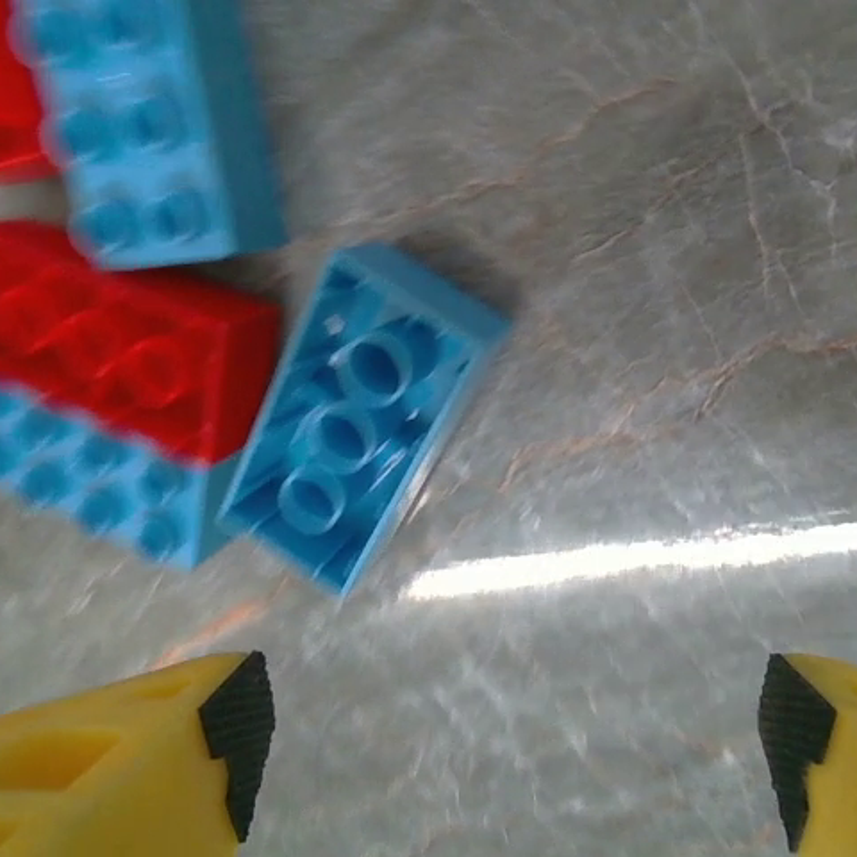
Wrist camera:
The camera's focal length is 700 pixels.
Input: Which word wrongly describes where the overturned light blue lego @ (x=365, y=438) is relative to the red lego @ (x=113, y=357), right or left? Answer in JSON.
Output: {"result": "left"}
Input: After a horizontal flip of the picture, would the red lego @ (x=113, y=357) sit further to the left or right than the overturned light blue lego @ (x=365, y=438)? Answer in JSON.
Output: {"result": "right"}
